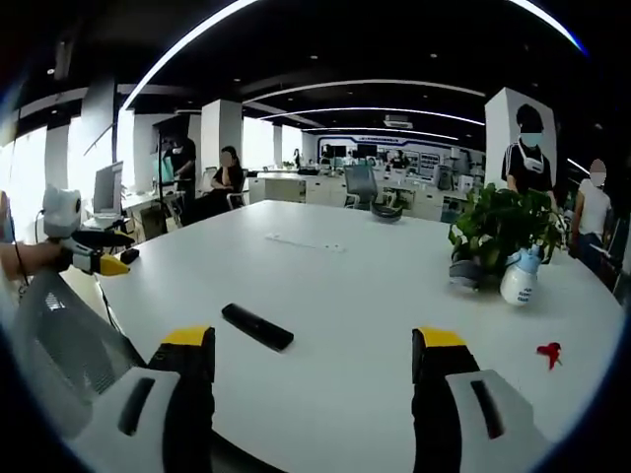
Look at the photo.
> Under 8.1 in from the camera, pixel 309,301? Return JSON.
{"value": false}
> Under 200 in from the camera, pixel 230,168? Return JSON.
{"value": true}
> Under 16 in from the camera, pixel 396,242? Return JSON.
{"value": false}
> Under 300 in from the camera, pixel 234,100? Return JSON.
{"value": true}
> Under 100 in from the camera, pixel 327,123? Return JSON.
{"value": false}
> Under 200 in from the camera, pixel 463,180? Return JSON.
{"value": true}
